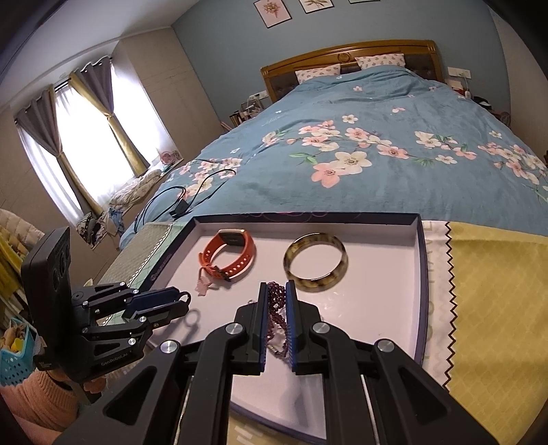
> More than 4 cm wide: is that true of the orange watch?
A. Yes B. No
A
